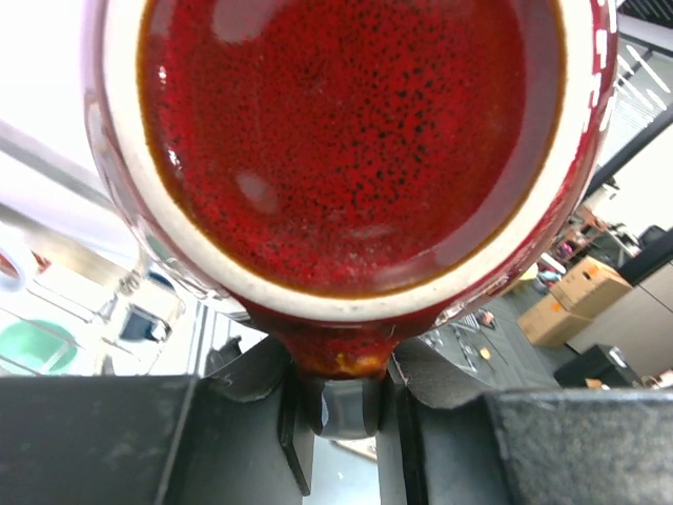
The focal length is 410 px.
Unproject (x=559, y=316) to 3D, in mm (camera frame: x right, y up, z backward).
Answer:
(1942, -561, -3634)

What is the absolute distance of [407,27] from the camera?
70 millimetres

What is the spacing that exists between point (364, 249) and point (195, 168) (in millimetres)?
35

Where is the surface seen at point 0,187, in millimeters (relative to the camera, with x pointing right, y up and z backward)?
(-229, 44, -272)

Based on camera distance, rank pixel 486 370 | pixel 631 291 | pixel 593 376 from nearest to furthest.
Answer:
1. pixel 486 370
2. pixel 593 376
3. pixel 631 291

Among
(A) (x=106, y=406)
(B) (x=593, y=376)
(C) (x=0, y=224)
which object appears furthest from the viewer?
(B) (x=593, y=376)

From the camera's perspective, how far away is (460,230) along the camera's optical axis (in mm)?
78

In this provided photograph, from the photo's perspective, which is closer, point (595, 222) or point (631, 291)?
point (631, 291)

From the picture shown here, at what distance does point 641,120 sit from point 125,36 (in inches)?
207.09

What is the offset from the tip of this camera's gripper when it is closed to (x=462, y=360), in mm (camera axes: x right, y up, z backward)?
(712, -617, -2283)

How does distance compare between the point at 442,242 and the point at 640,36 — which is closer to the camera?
the point at 442,242

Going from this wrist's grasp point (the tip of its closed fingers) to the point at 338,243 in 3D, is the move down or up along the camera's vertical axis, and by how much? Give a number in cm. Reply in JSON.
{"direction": "up", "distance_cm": 2.1}

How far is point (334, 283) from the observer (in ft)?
0.258

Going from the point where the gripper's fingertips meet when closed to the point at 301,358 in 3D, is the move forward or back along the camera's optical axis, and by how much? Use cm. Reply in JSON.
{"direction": "back", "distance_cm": 6.4}

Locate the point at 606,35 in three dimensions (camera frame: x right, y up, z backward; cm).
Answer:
(4.4, 3.6, -6.8)

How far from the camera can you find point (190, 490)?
0.097 feet

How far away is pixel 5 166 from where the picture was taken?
263mm

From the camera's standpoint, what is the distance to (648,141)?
4.118 meters

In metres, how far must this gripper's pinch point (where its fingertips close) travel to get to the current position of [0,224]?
0.222

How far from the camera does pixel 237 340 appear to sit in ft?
2.111

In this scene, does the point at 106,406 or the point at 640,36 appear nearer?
the point at 106,406

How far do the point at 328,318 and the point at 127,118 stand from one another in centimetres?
5.0

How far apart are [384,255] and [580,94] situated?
0.044 m

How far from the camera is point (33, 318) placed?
59.9 cm

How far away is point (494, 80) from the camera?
7.2 centimetres
